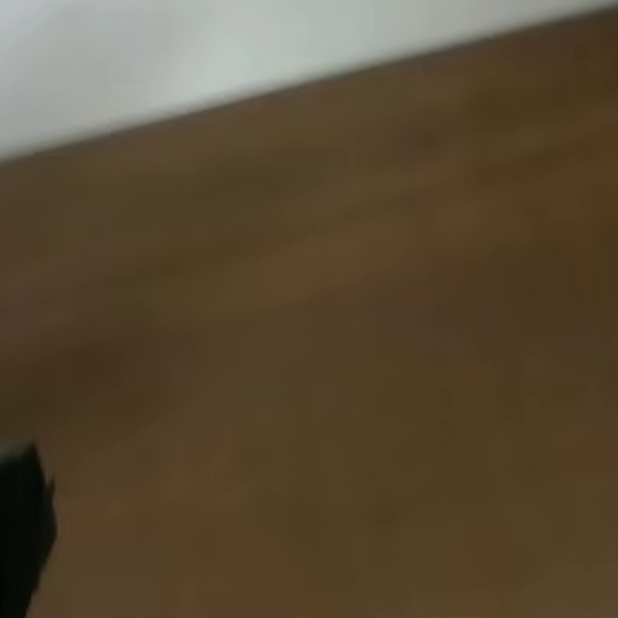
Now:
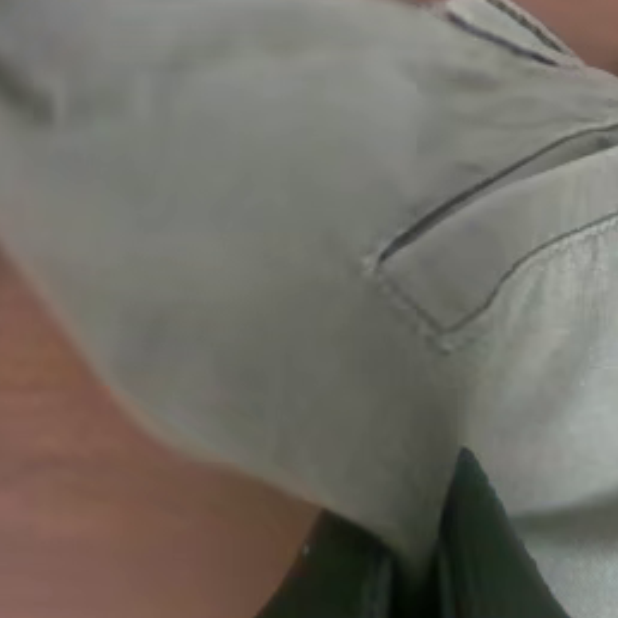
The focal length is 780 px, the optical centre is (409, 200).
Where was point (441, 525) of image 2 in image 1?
on the gripper
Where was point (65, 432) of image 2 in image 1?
out of view
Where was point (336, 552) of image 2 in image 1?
on the gripper
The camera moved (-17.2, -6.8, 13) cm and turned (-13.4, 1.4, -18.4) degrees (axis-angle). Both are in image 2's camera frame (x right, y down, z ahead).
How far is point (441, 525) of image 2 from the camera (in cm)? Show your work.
Same point in image 1: it moves with the camera, so can't triangulate
Depth by eye ≈ 7.0 cm
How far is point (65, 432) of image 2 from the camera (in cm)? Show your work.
Same point in image 1: out of view, so can't triangulate
Depth by eye ≈ 26.6 cm
